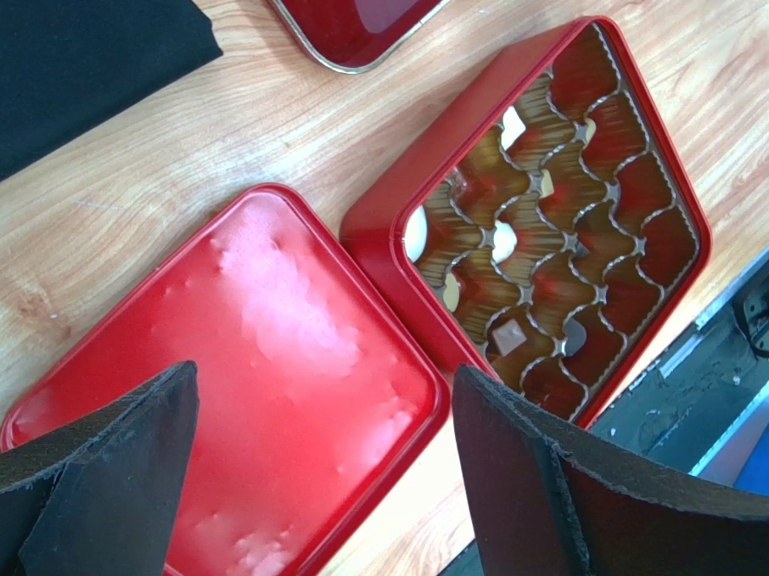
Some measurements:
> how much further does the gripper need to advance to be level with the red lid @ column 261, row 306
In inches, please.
4.2 inches from the fingertips.
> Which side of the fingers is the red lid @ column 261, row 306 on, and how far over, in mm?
35 millimetres left to line up with the red lid @ column 261, row 306.
